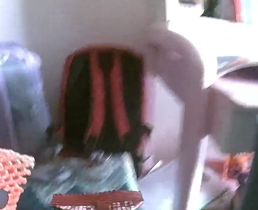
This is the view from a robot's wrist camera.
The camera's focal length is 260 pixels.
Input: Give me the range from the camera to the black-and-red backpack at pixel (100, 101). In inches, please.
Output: The black-and-red backpack at pixel (100, 101) sits about 31.6 in away.
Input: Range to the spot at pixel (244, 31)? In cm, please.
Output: About 66.1 cm.
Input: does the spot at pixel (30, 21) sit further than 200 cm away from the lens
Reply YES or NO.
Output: NO
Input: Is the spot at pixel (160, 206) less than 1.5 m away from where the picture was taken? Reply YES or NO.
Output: YES
